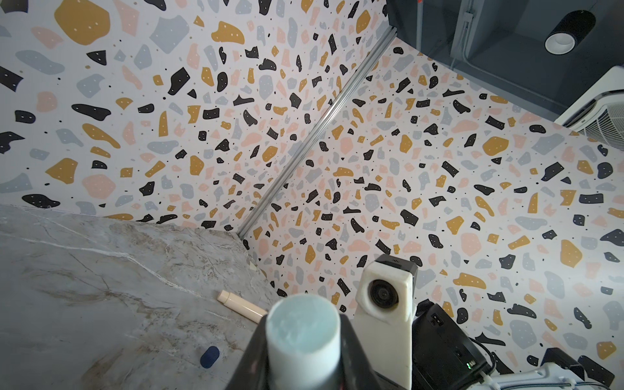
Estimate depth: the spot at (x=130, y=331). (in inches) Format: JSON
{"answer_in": 14.3}
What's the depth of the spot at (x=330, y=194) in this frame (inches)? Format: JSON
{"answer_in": 32.4}
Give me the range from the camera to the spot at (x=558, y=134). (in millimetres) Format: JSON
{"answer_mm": 616}
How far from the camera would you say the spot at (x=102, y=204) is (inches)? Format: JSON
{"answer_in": 20.1}
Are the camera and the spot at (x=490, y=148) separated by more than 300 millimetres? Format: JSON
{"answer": true}
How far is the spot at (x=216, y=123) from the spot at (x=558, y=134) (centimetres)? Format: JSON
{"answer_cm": 95.3}
